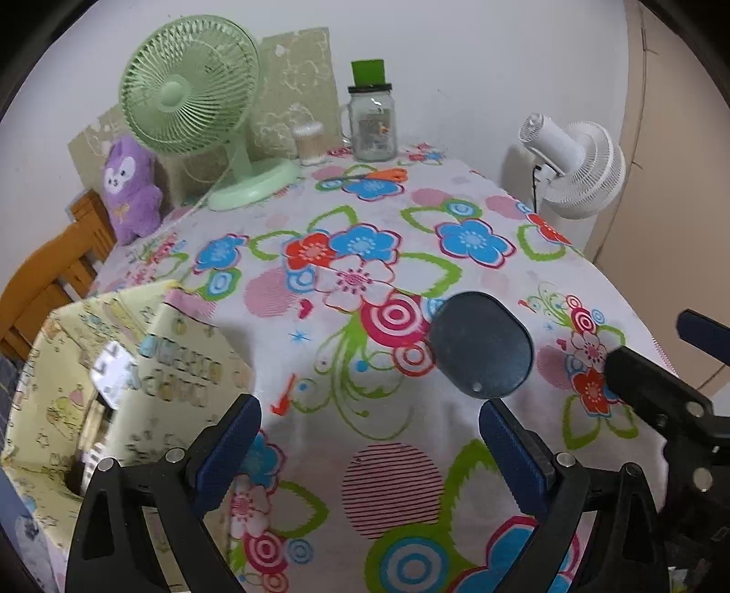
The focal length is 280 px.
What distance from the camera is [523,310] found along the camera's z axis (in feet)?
0.662

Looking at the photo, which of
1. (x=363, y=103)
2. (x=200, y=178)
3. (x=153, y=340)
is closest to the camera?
(x=153, y=340)

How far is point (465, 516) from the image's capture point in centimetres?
11.9

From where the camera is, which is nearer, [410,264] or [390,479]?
[390,479]

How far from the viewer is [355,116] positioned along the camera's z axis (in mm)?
368

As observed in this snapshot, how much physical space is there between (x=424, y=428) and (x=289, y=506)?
9.3 cm

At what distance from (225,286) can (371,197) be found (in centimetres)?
20.8

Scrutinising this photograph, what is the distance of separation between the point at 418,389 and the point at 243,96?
37.5 cm

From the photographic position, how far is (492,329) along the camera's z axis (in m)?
0.161

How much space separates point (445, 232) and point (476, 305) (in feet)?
0.441

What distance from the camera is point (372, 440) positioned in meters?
0.154

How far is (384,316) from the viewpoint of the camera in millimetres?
211

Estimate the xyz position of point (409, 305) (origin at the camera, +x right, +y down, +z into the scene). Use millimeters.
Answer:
(32, -11, 216)

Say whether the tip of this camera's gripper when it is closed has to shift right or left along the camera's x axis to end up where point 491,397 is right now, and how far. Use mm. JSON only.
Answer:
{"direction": "right", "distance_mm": 74}

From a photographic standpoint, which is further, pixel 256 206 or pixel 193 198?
pixel 193 198

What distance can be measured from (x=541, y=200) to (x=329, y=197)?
0.553 m

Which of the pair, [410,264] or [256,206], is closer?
[410,264]

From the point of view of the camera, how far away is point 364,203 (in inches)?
12.88

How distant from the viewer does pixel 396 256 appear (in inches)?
10.06

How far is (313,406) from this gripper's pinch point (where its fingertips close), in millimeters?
57

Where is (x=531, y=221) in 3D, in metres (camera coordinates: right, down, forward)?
(0.198, -0.119, 0.284)

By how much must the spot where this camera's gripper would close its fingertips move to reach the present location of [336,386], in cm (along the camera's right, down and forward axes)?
(-2.0, 0.9, 4.9)

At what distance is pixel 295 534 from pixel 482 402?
0.138m

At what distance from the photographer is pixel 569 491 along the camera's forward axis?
5.0 cm

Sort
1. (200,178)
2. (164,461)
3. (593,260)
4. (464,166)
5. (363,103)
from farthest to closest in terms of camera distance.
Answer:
(593,260)
(200,178)
(464,166)
(363,103)
(164,461)

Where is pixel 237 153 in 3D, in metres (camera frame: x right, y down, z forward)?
(-0.211, -0.267, 0.361)

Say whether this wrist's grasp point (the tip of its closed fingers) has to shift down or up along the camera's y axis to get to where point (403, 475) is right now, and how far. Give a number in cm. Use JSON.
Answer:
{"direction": "down", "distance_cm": 5.2}
